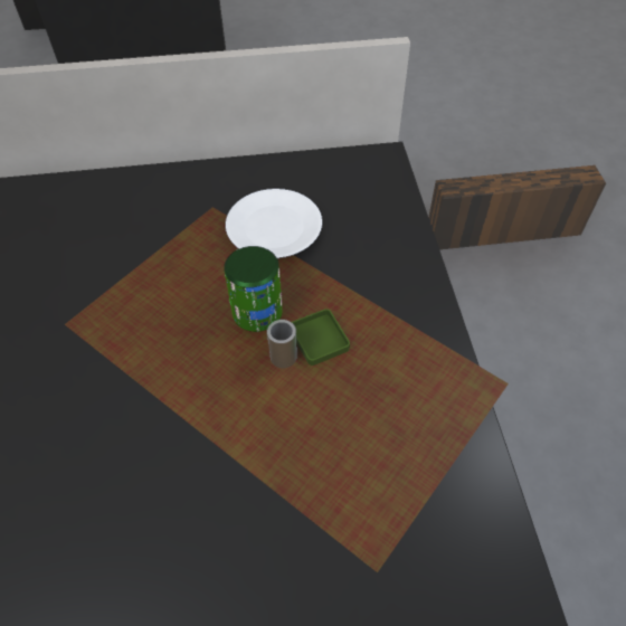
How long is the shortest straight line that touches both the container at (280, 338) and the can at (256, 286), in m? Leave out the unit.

0.032

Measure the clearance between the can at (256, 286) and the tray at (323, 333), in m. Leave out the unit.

0.021

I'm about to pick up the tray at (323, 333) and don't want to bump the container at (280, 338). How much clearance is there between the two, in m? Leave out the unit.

0.008

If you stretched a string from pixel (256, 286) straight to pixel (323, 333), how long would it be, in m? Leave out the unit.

0.136

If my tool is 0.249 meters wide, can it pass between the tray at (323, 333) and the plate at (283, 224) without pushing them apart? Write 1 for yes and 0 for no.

0

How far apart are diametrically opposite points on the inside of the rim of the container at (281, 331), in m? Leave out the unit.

0.030

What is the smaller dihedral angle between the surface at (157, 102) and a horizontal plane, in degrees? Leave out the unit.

90

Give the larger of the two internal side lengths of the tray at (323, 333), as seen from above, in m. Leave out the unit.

0.068

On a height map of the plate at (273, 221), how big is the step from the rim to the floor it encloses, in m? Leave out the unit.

0.010

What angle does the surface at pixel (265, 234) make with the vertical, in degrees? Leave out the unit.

90

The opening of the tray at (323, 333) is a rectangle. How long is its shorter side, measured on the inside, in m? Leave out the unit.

0.060

